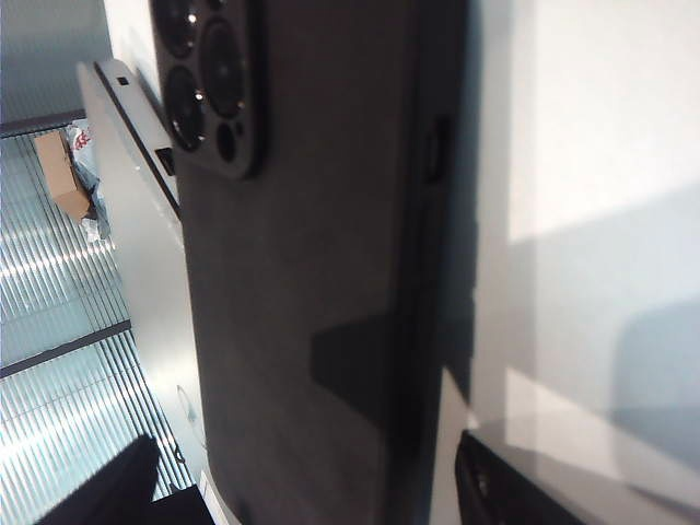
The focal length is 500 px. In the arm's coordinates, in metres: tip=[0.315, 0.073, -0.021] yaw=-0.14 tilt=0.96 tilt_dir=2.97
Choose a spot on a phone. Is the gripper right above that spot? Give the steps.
Phone: at (312, 201)
Going straight down, the gripper lands at: (343, 436)
Error right in the image ~ -0.013 m
Error up in the image ~ 0.045 m
Image right, in the arm's axes = (cos(yaw), sin(yaw)) = (cos(-0.14), sin(-0.14)) = (0.990, -0.140)
Image up, in the arm's axes = (-sin(yaw), cos(yaw)) = (0.140, 0.990)
Move = error right * image right + error up * image up = -0.013 * (0.990, -0.140) + 0.045 * (0.140, 0.990) = (-0.007, 0.046) m
Target = tip + move = (0.315, 0.073) + (-0.007, 0.046) = (0.308, 0.119) m
Length of the move = sqrt((-0.007)**2 + 0.046**2) = 0.047 m
Lined up (within 0.02 m)? 0.047 >= 0.02, so no
